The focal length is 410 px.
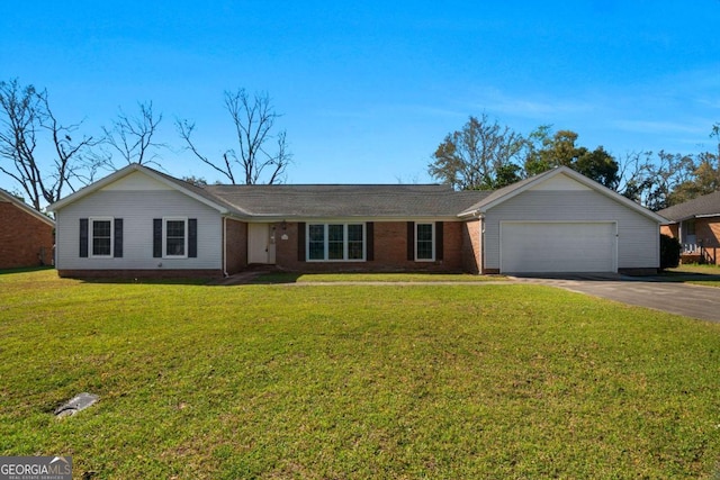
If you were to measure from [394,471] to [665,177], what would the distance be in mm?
52657

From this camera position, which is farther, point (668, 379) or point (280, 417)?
point (668, 379)

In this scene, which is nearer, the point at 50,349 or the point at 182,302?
the point at 50,349

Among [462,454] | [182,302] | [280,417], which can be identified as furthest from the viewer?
[182,302]

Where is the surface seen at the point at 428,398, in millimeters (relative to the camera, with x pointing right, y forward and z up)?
(724, 4410, -1688)

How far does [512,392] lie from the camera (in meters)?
4.55

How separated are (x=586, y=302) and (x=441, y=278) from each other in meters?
6.11

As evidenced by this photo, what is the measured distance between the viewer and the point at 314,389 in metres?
4.60

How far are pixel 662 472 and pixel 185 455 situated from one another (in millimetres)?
3748

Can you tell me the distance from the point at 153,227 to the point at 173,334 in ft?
34.3

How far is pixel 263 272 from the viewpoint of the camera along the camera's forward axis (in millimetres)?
17234

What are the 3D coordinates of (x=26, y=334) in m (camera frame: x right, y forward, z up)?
(-5.32, 6.61, -1.51)

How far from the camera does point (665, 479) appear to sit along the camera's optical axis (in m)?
3.08

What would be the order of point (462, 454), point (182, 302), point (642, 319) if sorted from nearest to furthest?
1. point (462, 454)
2. point (642, 319)
3. point (182, 302)

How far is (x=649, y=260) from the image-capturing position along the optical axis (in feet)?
53.9

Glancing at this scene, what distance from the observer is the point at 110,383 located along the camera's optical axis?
15.7 ft

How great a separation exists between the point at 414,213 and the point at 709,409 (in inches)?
567

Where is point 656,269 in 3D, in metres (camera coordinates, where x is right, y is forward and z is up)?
(11.79, 16.48, -1.16)

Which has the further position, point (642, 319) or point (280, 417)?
point (642, 319)

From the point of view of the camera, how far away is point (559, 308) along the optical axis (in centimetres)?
860

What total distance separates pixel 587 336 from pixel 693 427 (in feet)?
8.85

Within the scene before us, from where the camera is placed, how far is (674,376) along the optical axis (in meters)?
4.94

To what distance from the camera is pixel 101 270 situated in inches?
622
